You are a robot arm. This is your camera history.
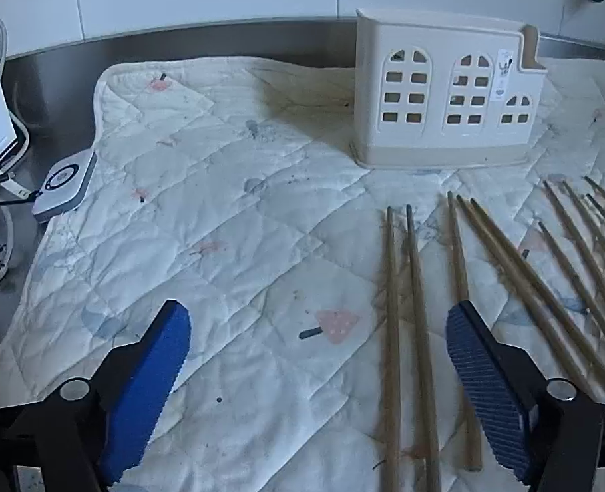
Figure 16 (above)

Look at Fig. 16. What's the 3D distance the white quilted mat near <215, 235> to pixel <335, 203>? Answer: approx. 10.4 centimetres
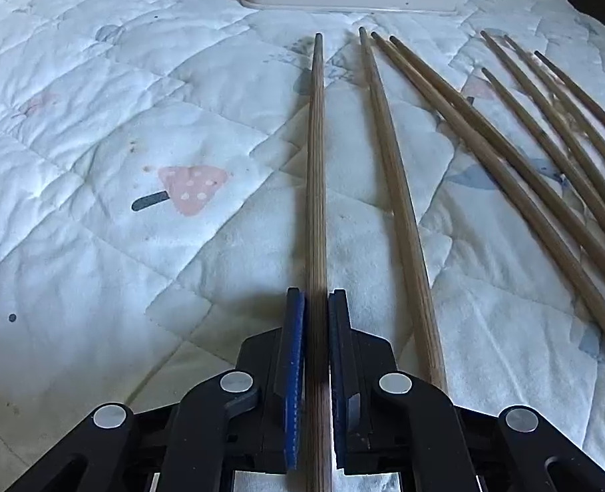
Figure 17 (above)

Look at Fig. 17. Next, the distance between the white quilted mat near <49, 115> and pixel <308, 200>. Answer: approx. 14.1 centimetres
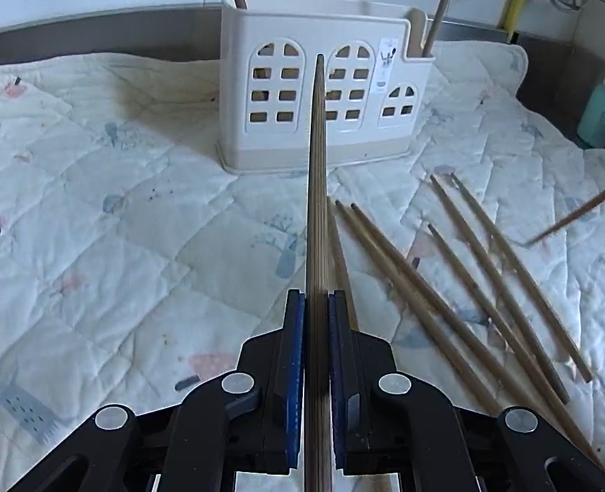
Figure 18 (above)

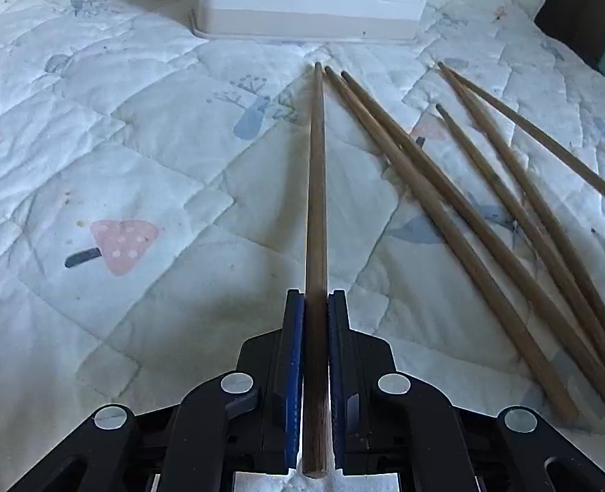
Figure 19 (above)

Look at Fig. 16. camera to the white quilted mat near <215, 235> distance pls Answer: approx. 31.3 centimetres
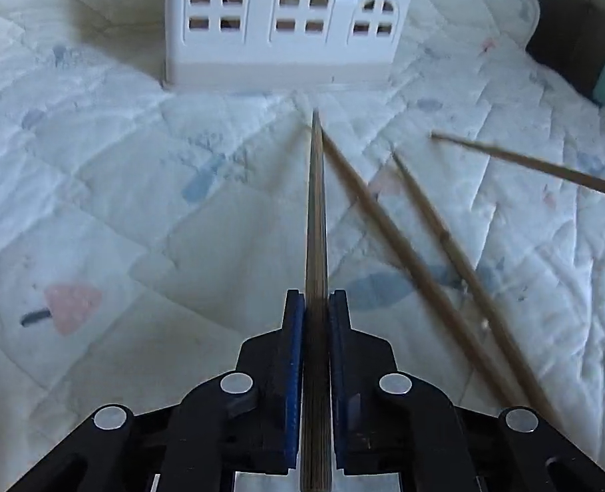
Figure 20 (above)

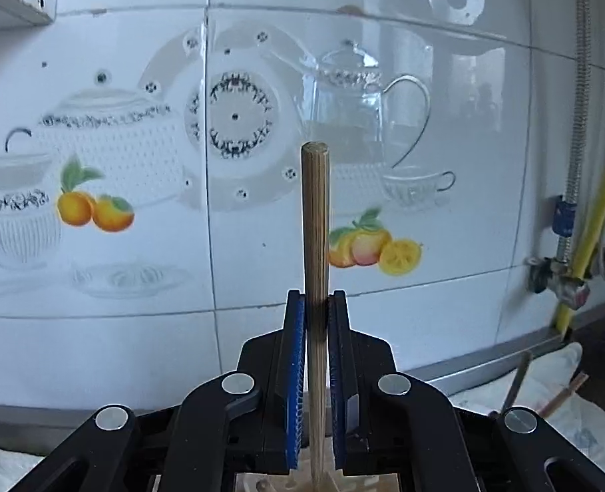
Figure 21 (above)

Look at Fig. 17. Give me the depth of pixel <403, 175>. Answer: approx. 16.6 centimetres
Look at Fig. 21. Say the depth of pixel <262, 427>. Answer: approx. 7.6 centimetres
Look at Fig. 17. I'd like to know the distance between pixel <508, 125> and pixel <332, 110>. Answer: approx. 10.2 centimetres
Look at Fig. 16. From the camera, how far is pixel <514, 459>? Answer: approx. 6.6 centimetres
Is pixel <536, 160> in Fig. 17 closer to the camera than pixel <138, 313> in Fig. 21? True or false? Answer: true
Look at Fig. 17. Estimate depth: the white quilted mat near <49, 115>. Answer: approx. 17.2 centimetres
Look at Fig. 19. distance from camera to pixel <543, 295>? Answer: approx. 15.9 centimetres
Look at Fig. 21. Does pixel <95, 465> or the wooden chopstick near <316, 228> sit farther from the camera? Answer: the wooden chopstick near <316, 228>
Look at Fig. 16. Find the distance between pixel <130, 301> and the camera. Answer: approx. 26.1 centimetres
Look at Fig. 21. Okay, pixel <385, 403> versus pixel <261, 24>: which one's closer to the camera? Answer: pixel <385, 403>
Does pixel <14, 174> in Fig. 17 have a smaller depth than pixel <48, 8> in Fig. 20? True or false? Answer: true
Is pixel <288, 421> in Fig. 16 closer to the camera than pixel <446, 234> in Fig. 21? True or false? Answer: true
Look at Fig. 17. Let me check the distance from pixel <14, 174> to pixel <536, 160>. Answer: approx. 25.5 centimetres
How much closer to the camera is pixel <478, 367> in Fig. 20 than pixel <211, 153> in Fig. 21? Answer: 14.8 centimetres
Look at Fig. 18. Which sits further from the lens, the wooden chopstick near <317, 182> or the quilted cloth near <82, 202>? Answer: the quilted cloth
